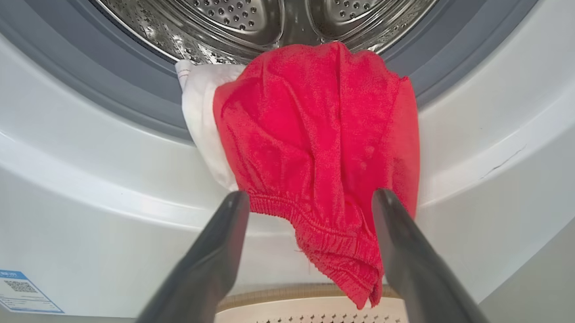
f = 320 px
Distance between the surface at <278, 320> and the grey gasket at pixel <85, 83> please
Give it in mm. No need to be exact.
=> 276 mm
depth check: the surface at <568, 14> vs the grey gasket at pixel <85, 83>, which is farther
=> the grey gasket at pixel <85, 83>
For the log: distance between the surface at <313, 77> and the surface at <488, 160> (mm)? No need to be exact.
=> 138 mm
